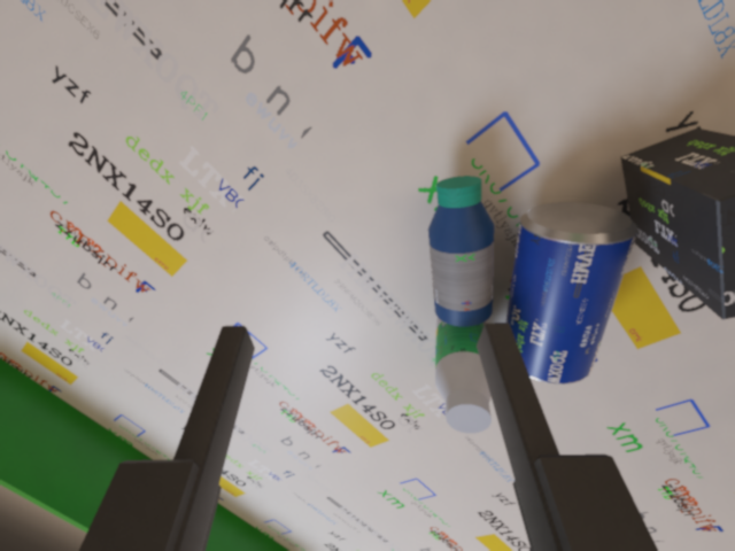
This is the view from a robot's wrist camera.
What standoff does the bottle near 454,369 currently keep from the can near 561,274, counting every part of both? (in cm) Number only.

1.0

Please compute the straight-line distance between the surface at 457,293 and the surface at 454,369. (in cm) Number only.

5.5

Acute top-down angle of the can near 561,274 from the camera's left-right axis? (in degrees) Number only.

85

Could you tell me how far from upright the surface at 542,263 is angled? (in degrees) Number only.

47

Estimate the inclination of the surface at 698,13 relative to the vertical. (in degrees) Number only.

90

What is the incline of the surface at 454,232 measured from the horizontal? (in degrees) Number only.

29

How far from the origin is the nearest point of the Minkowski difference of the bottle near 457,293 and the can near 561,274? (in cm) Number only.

1.1

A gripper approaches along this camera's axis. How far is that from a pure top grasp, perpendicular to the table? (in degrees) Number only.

32

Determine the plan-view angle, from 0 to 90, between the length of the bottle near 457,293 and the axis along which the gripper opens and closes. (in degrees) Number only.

81

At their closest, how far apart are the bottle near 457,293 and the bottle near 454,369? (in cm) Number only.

1.2

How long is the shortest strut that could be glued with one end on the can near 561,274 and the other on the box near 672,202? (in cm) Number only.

1.0

